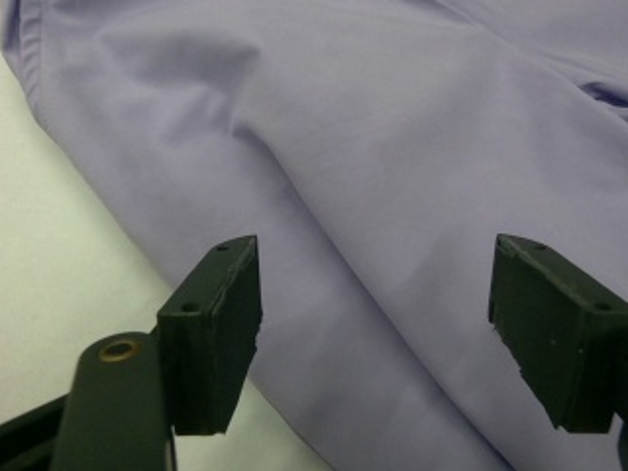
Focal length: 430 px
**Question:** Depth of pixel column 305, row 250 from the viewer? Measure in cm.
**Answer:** 13.9

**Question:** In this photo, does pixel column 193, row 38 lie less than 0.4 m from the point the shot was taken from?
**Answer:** yes

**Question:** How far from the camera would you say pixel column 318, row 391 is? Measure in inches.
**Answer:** 4.3

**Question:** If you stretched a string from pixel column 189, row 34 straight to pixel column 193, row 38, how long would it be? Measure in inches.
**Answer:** 0.1

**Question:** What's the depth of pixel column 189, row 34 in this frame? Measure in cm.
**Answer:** 17.5

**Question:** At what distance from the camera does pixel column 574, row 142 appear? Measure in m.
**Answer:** 0.158

